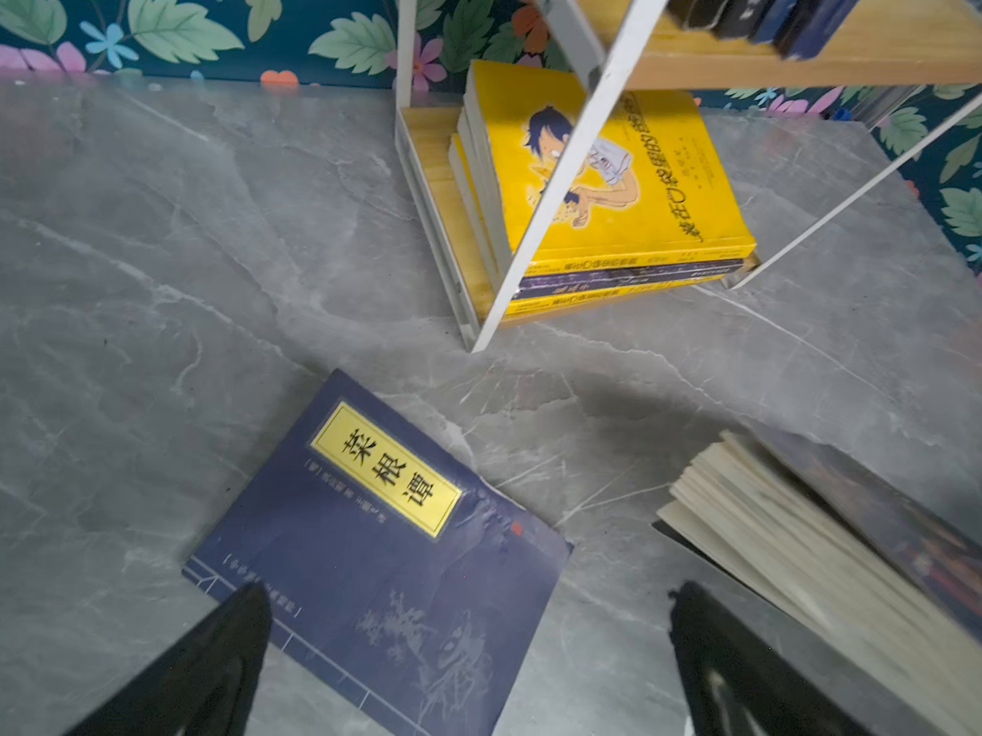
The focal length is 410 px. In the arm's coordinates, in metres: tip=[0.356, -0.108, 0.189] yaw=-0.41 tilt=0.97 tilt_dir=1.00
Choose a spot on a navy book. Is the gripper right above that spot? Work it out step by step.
Navy book: pixel (409, 571)
Where the gripper would land: (402, 607)
Error right in the picture ≈ 0.002 m
Error up in the picture ≈ 0.017 m
Picture right, in the arm's axes = (cos(yaw), sin(yaw)) = (cos(-0.41), sin(-0.41)) = (0.917, -0.399)
Picture up, in the arm's axes = (-sin(yaw), cos(yaw)) = (0.399, 0.917)
Move = error right × picture right + error up × picture up = 0.002 × (0.917, -0.399) + 0.017 × (0.399, 0.917) = (0.009, 0.015) m
Target = tip + move = (0.356, -0.108) + (0.009, 0.015) = (0.365, -0.093) m
Distance to move = √(0.009² + 0.015²) = 0.017 m
Lined up (within 0.02 m)? 0.017 < 0.02, so yes
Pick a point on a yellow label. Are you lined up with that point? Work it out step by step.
Yellow label: pixel (356, 446)
Where the gripper would land: (402, 607)
Error right in the picture ≈ -0.035 m
Error up in the picture ≈ 0.081 m
Picture right, in the arm's axes = (cos(yaw), sin(yaw)) = (cos(-0.41), sin(-0.41)) = (0.917, -0.399)
Picture up, in the arm's axes = (-sin(yaw), cos(yaw)) = (0.399, 0.917)
Move = error right × picture right + error up × picture up = -0.035 × (0.917, -0.399) + 0.081 × (0.399, 0.917) = (0.000, 0.088) m
Target = tip + move = (0.356, -0.108) + (0.000, 0.088) = (0.356, -0.020) m
Distance to move = √(0.000² + 0.088²) = 0.088 m
Lined up (within 0.02 m)? 0.088 ≥ 0.02, so no
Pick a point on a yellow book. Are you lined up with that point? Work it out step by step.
Yellow book: pixel (650, 208)
Where the gripper would land: (402, 607)
Error right in the picture ≈ 0.158 m
Error up in the picture ≈ 0.244 m
Picture right, in the arm's axes = (cos(yaw), sin(yaw)) = (cos(-0.41), sin(-0.41)) = (0.917, -0.399)
Picture up, in the arm's axes = (-sin(yaw), cos(yaw)) = (0.399, 0.917)
Move = error right × picture right + error up × picture up = 0.158 × (0.917, -0.399) + 0.244 × (0.399, 0.917) = (0.242, 0.161) m
Target = tip + move = (0.356, -0.108) + (0.242, 0.161) = (0.598, 0.053) m
Distance to move = √(0.242² + 0.161²) = 0.291 m
Lined up (within 0.02 m)? 0.291 ≥ 0.02, so no
